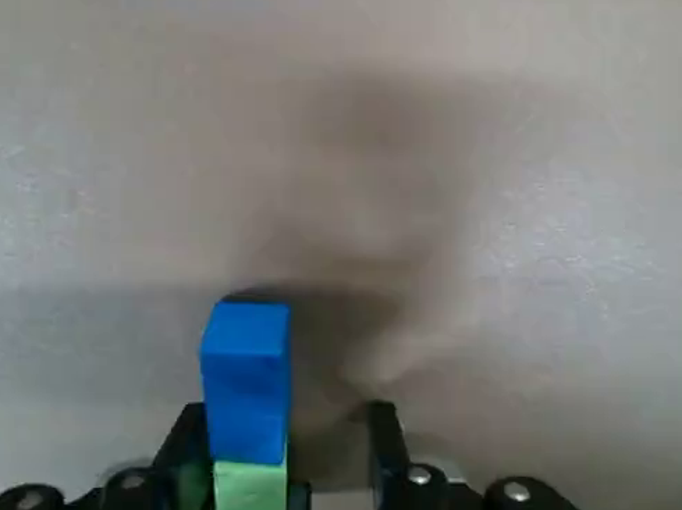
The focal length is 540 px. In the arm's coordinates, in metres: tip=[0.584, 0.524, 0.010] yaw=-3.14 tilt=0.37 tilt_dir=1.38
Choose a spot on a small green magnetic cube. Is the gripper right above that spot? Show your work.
Small green magnetic cube: at (252, 489)
Where the gripper would land: (293, 422)
Error right in the picture ≈ -0.006 m
Error up in the picture ≈ 0.007 m (as if seen from straight overhead; perspective puts the point's pixel below the landing spot)
Picture right, in the arm's axes = (cos(yaw), sin(yaw)) = (cos(-3.14), sin(-3.14)) = (-1.000, -0.002)
Picture up, in the arm's axes = (-sin(yaw), cos(yaw)) = (0.002, -1.000)
Move = error right × picture right + error up × picture up = -0.006 × (-1.000, -0.002) + 0.007 × (0.002, -1.000) = (0.006, -0.007) m
Goal = tip + move = (0.584, 0.524) + (0.006, -0.007) = (0.590, 0.517) m
Distance to move = √(0.006² + (-0.007)²) = 0.009 m
Lined up (within 0.02 m)? 0.009 < 0.02, so yes
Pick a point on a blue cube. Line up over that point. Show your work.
Blue cube: at (245, 356)
Where the gripper would land: (293, 422)
Error right in the picture ≈ -0.005 m
Error up in the picture ≈ 0.045 m
Picture right, in the arm's axes = (cos(yaw), sin(yaw)) = (cos(-3.14), sin(-3.14)) = (-1.000, -0.002)
Picture up, in the arm's axes = (-sin(yaw), cos(yaw)) = (0.002, -1.000)
Move = error right × picture right + error up × picture up = -0.005 × (-1.000, -0.002) + 0.045 × (0.002, -1.000) = (0.005, -0.045) m
Goal = tip + move = (0.584, 0.524) + (0.005, -0.045) = (0.589, 0.479) m
Distance to move = √(0.005² + (-0.045)²) = 0.045 m
Lined up before moving (within 0.02 m)? 0.045 ≥ 0.02, so no
